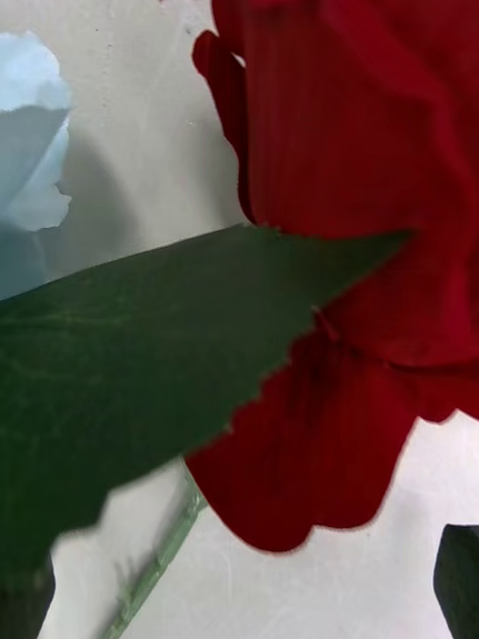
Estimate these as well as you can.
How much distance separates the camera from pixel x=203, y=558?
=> approx. 147 mm
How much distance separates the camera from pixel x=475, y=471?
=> approx. 123 mm
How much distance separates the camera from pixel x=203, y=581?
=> approx. 151 mm
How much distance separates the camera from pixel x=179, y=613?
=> approx. 159 mm
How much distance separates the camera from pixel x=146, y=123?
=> approx. 98 mm
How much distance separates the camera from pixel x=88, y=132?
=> approx. 99 mm
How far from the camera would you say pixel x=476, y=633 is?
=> approx. 81 mm
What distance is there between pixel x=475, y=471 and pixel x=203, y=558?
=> approx. 91 mm
